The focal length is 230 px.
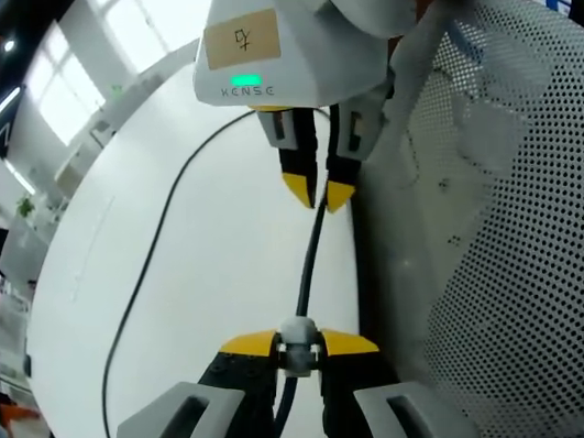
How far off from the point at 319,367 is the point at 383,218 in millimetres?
181

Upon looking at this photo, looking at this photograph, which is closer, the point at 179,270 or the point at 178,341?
the point at 178,341

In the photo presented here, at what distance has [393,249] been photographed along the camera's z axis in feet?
0.707

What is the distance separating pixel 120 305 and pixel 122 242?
0.132 meters

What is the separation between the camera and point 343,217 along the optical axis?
9.46 inches

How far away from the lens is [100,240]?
394mm

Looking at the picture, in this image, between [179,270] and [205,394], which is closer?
[205,394]

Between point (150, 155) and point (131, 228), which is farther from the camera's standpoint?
point (150, 155)

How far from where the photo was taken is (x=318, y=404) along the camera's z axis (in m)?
0.145

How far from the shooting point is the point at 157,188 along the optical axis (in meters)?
0.404

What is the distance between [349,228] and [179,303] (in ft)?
0.697

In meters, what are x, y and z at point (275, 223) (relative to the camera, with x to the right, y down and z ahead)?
(-0.019, 0.006, 0.263)

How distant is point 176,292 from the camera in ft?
0.827

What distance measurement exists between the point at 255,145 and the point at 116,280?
33.4 cm

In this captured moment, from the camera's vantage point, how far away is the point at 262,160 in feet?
1.111

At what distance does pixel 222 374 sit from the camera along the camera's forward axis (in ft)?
0.223

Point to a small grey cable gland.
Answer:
(296, 341)

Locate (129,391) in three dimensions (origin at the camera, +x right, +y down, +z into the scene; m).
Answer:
(-0.219, 0.224, 0.186)
